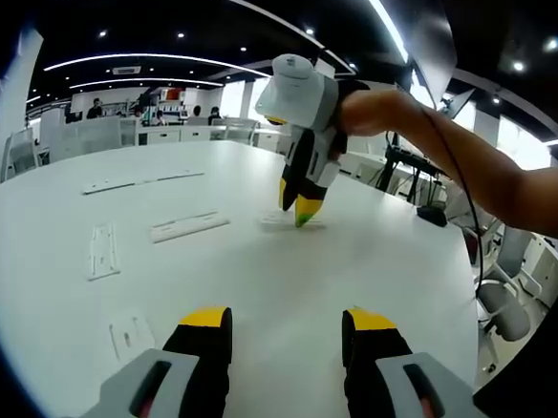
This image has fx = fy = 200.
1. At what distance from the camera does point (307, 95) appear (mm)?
175 millimetres.
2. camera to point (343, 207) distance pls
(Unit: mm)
372 millimetres.
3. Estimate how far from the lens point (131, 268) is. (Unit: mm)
144 millimetres.
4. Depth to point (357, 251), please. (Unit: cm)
23.7 centimetres.
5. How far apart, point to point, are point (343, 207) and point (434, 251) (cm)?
19.3 centimetres.
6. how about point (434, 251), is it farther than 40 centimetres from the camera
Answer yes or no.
No.
